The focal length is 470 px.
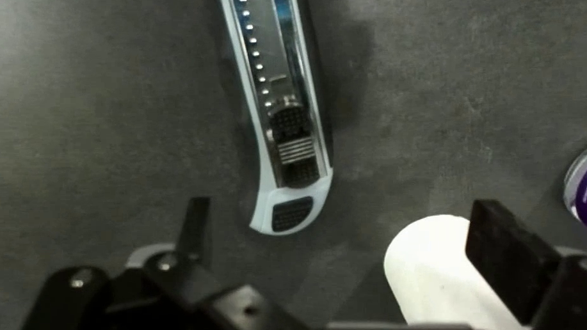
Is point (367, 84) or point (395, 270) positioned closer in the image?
point (367, 84)

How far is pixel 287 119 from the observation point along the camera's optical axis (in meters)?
0.184

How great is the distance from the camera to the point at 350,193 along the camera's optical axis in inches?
8.86

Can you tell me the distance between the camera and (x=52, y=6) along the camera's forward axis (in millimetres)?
175

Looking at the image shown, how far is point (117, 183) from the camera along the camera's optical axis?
207 millimetres

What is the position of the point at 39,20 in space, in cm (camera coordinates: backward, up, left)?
(-17.6, 5.6, 9.9)

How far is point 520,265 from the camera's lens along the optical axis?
0.447ft

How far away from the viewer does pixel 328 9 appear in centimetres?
19.0

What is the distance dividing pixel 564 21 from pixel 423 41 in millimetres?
60

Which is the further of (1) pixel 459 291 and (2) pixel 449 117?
(2) pixel 449 117

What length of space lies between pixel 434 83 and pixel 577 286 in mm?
118

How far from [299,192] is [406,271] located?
62mm

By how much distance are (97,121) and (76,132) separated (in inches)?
0.41

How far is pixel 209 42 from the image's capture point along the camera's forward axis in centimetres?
18.8

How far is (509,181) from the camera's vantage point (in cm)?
23.4

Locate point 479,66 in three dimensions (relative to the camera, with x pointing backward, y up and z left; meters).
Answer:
(-0.208, 0.042, -0.079)
